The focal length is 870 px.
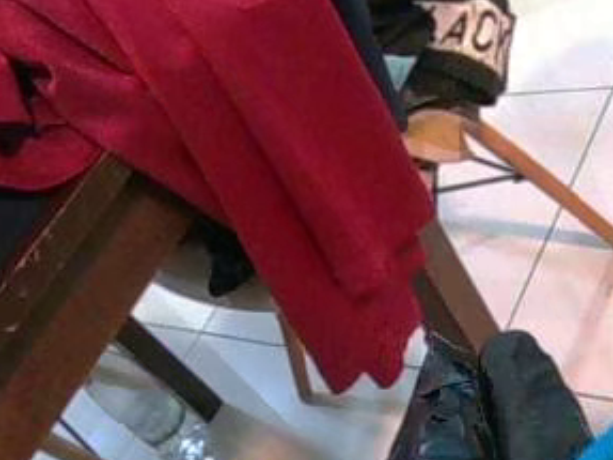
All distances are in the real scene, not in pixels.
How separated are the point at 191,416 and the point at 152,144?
809 mm

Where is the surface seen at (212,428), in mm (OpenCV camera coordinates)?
(-125, 266, 1150)

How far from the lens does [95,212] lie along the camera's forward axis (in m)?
0.418

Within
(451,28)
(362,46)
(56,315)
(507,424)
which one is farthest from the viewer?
(451,28)

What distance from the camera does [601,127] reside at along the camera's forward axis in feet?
3.681

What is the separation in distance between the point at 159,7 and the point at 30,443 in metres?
0.220

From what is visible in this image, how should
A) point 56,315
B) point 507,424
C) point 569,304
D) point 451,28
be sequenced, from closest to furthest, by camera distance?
point 507,424 → point 56,315 → point 451,28 → point 569,304

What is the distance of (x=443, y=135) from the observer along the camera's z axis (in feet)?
2.417

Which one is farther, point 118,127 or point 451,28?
point 451,28

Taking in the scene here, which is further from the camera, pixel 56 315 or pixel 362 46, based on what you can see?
pixel 362 46

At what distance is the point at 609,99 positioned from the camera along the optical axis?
114.8 cm

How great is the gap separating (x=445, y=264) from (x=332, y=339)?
17.2 cm

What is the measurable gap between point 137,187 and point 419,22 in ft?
1.250

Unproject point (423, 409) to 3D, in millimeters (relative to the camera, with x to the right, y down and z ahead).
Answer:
(11, 18, 82)

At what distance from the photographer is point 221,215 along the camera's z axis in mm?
476

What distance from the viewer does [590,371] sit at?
36.03 inches

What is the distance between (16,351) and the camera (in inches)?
15.52

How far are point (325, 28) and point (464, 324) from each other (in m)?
0.305

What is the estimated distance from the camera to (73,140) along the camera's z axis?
0.428 metres

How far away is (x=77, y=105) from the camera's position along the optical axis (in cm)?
42.2

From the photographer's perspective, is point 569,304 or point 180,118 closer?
point 180,118

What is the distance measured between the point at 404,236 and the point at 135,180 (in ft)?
0.596

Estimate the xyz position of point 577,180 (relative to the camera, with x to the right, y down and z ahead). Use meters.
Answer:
(0.347, -0.063, 1.084)
